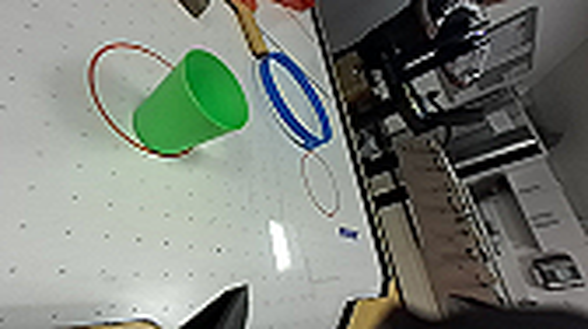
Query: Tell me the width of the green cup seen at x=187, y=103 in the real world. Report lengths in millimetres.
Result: 58 millimetres.
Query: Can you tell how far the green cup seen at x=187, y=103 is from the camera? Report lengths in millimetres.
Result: 249 millimetres.
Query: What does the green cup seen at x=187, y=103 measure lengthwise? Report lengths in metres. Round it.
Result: 0.10 metres.
